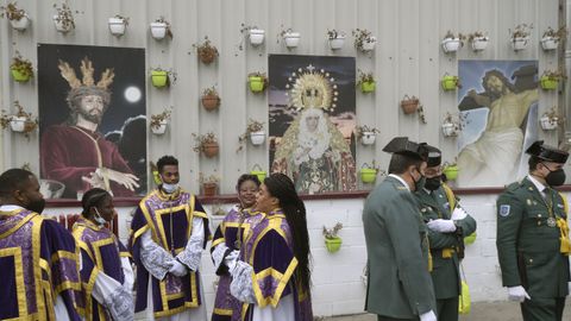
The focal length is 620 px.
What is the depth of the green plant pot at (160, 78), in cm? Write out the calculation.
Endpoints: (159, 70), (159, 88)
Real size ≈ 22.1 cm
Size in the image = 88 − 70 = 18 px
Depth = focal length × real size / size in the image = 620 × 22.1 / 18 = 761.2 cm
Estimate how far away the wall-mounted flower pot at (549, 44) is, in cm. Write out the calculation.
Endpoints: (540, 43), (558, 43)
Real size ≈ 25.9 cm
Size in the image = 558 − 540 = 18 px
Depth = focal length × real size / size in the image = 620 × 25.9 / 18 = 892.1 cm
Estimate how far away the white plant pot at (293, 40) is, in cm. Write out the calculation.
Endpoints: (283, 37), (300, 37)
Real size ≈ 21.6 cm
Size in the image = 300 − 283 = 17 px
Depth = focal length × real size / size in the image = 620 × 21.6 / 17 = 787.8 cm
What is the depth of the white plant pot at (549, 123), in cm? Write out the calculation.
Endpoints: (539, 123), (557, 123)
Real size ≈ 26.0 cm
Size in the image = 557 − 539 = 18 px
Depth = focal length × real size / size in the image = 620 × 26.0 / 18 = 895.6 cm
